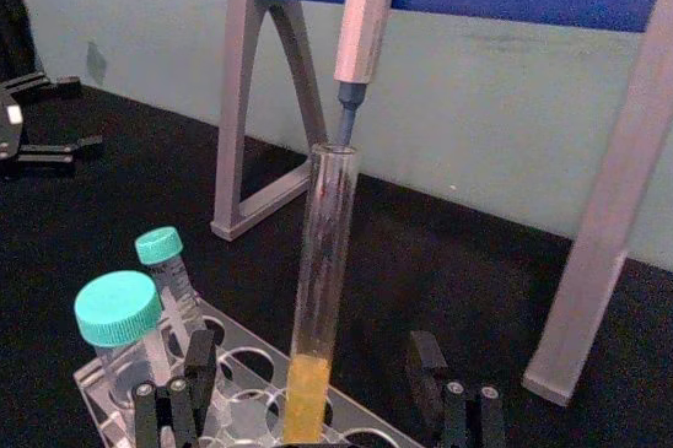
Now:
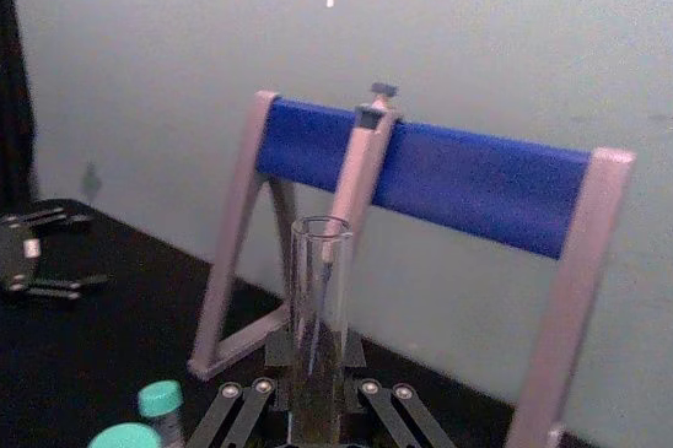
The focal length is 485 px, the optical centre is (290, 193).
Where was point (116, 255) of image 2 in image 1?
[129, 132]
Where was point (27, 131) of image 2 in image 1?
[20, 17]
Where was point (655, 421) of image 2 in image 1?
out of view
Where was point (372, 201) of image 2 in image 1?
[391, 5]
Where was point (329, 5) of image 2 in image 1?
out of view
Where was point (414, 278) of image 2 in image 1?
[451, 110]
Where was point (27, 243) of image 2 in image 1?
[10, 110]
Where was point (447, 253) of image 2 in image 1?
[489, 74]
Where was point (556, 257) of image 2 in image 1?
[641, 30]
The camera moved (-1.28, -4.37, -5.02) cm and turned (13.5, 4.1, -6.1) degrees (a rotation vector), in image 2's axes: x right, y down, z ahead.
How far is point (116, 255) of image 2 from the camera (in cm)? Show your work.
Match in image 1: (129, 132)
Lens distortion: small
Corrected for the turn = (129, 132) rotated by (-13.5, -4.1, 6.1) degrees = (92, 227)
Parallax in y = 227 - 255 = -28 px
Pixels from centre = 227 - 193 = 34 px
Depth = (focal length × move down - pixels from centre × move ahead) / parallax = (485 × (-4.37) - 34 × (-5.02)) / (-28) = (-2119.45 - (-170.68)) / (-28) = -1948.77 / (-28) = 69.6 cm
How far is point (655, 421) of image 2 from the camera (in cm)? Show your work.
Match in image 1: out of view, so can't triangulate
Depth by eye ≈ 39.0 cm
